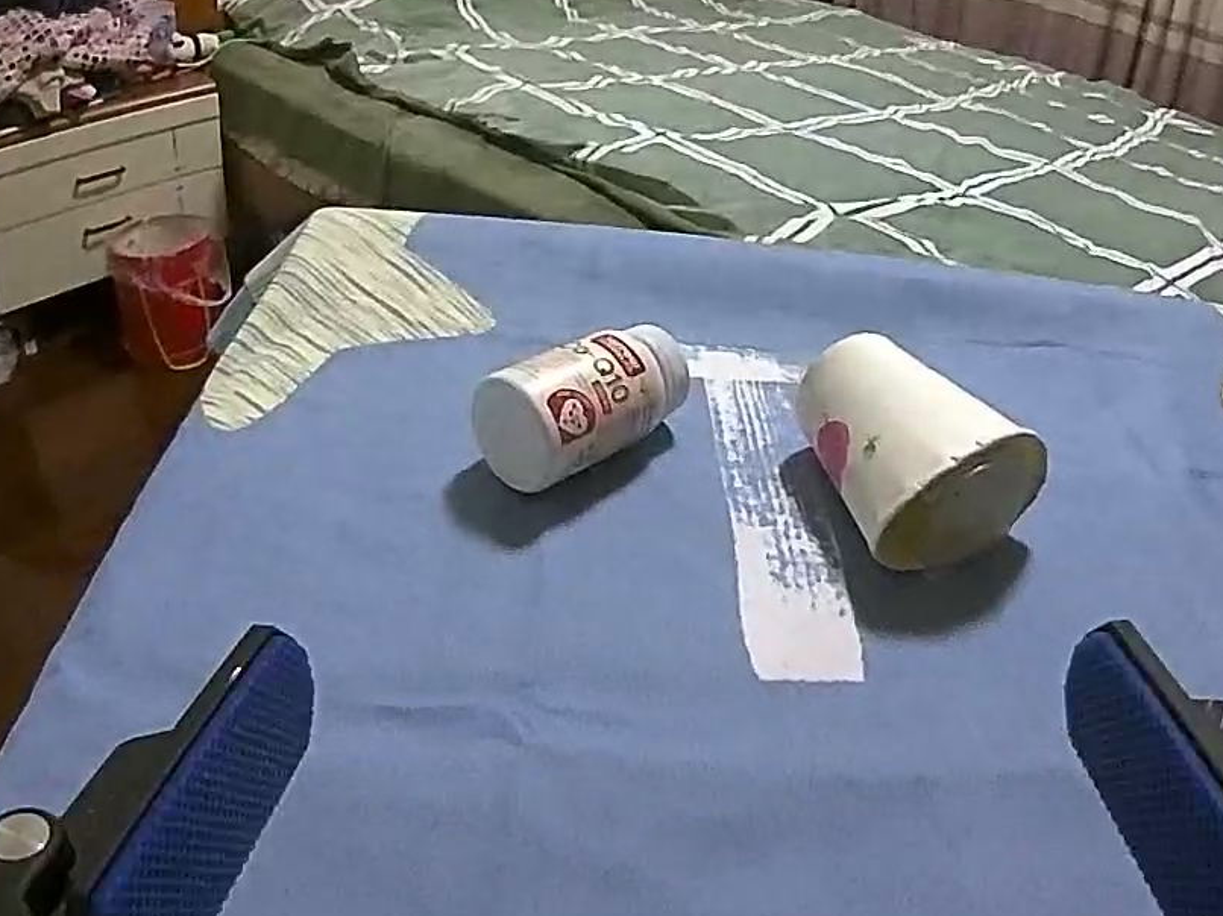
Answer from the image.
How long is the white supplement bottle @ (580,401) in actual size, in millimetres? Approximately 91 mm.
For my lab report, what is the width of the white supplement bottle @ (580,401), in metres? About 0.045 m, judging by the image.
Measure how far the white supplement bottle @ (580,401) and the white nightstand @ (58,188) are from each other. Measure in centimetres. Close to 176.2 cm.
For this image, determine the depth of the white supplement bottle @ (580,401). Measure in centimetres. I'd estimate 34.4 cm.
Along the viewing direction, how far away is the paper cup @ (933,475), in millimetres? I'd estimate 315 mm.
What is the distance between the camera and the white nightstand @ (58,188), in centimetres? 155.8 cm from the camera.
